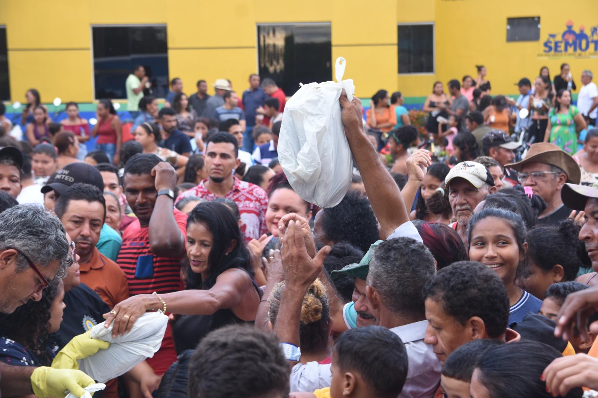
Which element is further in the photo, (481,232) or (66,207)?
(66,207)

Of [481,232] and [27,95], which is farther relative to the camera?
[27,95]

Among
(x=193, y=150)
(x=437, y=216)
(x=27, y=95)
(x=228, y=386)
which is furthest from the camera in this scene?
(x=27, y=95)

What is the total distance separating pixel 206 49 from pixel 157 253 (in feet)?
41.6

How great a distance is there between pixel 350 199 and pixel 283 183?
0.84 m

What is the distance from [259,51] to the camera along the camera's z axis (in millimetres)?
16469

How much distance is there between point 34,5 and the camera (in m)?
15.7

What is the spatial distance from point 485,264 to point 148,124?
6352 mm

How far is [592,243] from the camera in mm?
3412

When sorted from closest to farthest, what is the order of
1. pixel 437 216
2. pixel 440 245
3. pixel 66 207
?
pixel 440 245 → pixel 66 207 → pixel 437 216

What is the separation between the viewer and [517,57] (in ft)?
61.8

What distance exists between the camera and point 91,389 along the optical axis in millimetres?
2686

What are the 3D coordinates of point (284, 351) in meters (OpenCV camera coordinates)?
(-0.06, 0.63, 2.70)

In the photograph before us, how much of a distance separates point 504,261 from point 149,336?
5.97ft

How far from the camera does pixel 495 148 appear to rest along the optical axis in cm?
760

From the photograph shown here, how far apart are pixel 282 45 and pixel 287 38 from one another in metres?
0.23

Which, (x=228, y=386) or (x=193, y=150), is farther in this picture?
(x=193, y=150)

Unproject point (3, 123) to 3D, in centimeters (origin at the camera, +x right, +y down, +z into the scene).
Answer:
(-577, -148, 1288)

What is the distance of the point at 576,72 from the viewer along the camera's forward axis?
1864cm

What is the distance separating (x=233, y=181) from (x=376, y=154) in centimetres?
325

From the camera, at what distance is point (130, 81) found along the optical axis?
50.2 feet

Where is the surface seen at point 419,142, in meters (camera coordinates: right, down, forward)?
(2.15, -1.00, 11.77)

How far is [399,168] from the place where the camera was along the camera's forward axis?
25.9 feet
